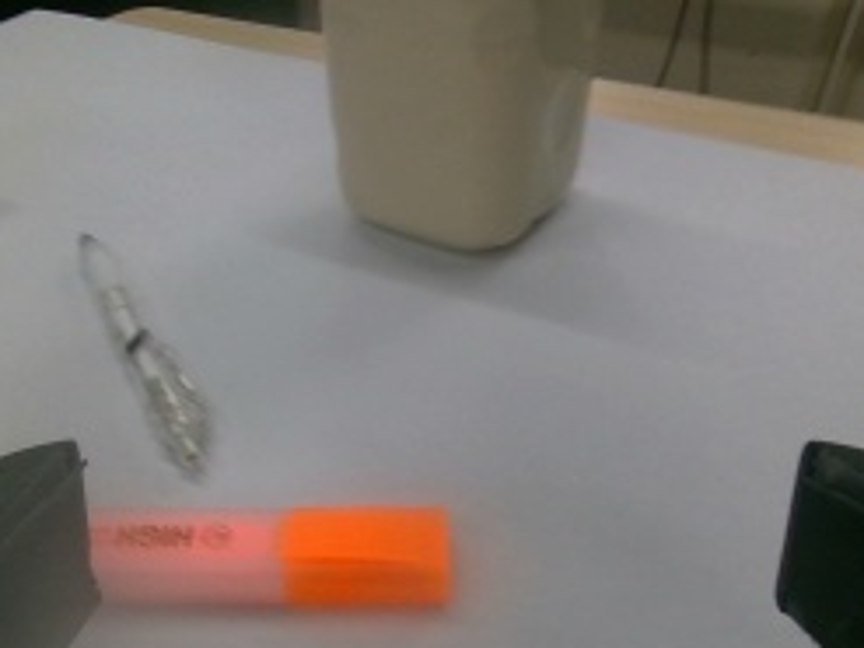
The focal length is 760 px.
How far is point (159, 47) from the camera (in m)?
0.501
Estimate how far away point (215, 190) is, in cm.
34.6
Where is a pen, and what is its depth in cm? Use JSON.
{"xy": [176, 404], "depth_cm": 23.9}
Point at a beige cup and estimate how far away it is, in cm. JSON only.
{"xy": [459, 75], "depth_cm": 24.3}
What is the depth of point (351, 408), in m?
0.236
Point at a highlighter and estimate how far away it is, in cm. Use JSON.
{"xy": [362, 555], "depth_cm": 17.9}
